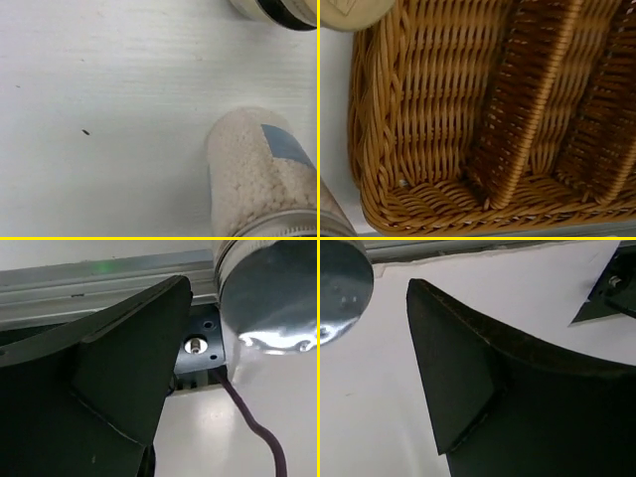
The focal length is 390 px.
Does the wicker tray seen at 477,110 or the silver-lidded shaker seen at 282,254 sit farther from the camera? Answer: the wicker tray
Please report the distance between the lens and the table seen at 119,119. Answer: 23.0 centimetres
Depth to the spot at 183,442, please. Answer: 41.5 centimetres
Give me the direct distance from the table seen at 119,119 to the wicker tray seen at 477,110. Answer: 23.7 centimetres
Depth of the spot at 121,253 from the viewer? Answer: 27.9 centimetres
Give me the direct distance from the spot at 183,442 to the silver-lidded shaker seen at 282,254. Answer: 37.9 centimetres
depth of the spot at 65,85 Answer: 21.4 centimetres
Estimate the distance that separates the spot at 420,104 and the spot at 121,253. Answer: 23.3 centimetres
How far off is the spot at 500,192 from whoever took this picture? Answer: 25.7 centimetres
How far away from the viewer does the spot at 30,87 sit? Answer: 21.1 centimetres
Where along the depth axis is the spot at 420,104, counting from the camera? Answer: 26.2 centimetres
